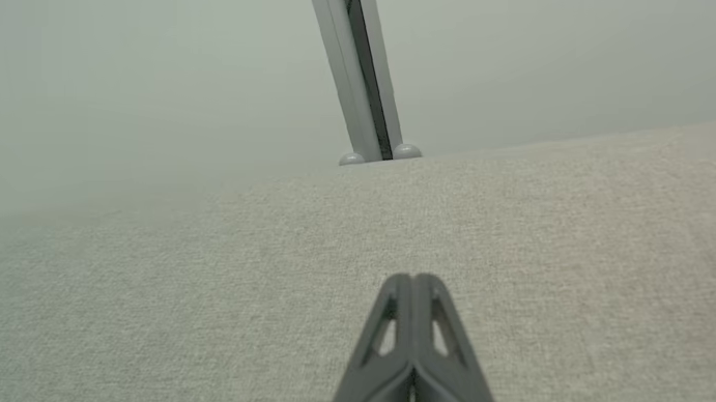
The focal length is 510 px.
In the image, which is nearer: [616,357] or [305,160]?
[616,357]

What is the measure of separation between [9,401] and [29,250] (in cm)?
17.8

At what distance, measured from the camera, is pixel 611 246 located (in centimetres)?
23.4

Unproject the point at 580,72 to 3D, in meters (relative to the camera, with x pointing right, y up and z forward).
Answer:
(0.267, 0.156, 0.609)

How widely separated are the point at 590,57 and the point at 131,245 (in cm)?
52.8

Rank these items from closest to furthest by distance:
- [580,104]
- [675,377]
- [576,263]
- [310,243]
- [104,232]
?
1. [675,377]
2. [576,263]
3. [310,243]
4. [104,232]
5. [580,104]

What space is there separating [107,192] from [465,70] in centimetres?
54.5

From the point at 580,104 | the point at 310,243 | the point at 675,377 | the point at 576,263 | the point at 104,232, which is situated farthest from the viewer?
the point at 580,104

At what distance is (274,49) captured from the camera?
2.159 ft

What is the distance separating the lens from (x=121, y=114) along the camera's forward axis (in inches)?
28.81

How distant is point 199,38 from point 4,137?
1.116 ft

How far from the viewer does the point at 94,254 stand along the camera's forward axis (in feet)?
1.149

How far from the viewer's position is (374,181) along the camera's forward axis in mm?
361

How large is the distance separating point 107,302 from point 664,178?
321 mm

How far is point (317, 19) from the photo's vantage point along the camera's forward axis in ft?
2.078

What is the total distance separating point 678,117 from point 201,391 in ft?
2.093

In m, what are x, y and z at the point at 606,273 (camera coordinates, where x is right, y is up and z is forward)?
(0.111, -0.032, 0.217)

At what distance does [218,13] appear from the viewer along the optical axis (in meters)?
0.648

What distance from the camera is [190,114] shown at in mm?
717

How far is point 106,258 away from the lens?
13.38 inches

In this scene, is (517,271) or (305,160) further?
(305,160)

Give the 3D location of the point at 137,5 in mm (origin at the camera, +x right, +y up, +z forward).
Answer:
(-257, 227, 657)

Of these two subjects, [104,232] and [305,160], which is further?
[305,160]
